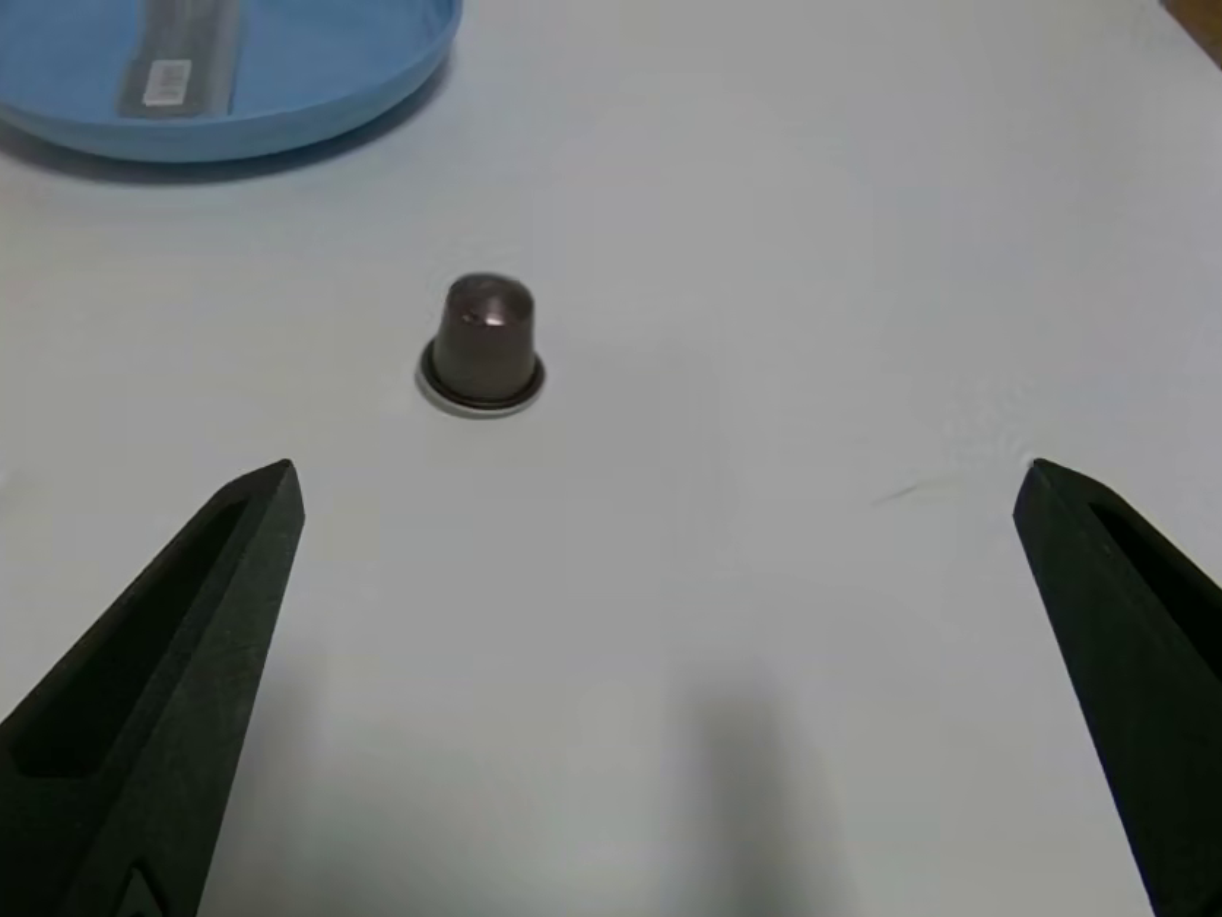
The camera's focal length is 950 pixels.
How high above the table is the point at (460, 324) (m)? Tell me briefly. Its height is 0.026 meters.
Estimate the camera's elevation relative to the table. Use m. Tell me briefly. It's 0.188 meters up.
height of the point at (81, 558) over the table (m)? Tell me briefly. It's 0.000 meters up.
